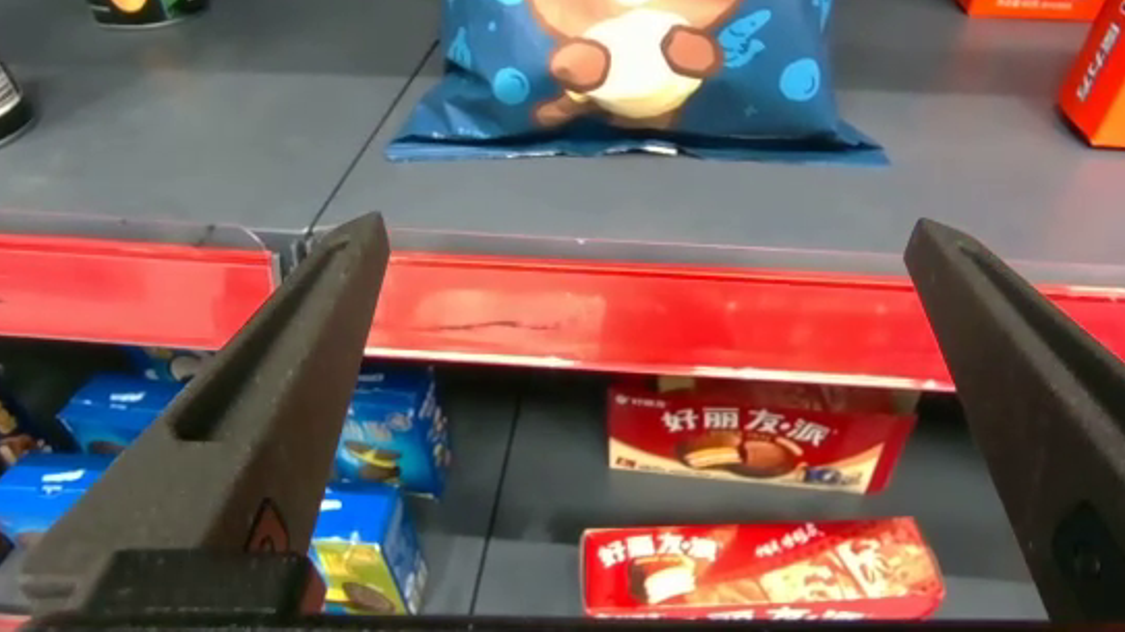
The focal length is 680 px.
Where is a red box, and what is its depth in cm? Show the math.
Position in the image: (848, 568)
Edge pixels: (583, 568), (937, 568)
Size in pixels = 937 - 583 = 354 px
Actual size ~ 24.9 cm
Depth = focal length * actual size / size in pixels = 680 * 24.9 / 354 = 47.8 cm
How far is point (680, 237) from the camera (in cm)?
25.4
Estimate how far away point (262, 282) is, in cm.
25.7
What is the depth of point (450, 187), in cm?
28.3
